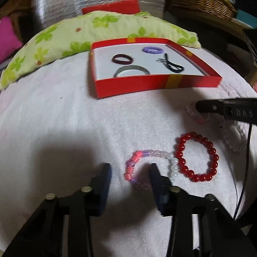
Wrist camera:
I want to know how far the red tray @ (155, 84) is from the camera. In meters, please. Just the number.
0.18
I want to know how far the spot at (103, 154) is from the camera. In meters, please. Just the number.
0.13
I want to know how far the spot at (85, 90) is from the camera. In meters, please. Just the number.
0.20
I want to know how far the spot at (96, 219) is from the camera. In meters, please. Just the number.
0.09
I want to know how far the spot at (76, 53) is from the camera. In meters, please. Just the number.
0.33
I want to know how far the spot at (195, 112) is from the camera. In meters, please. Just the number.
0.16
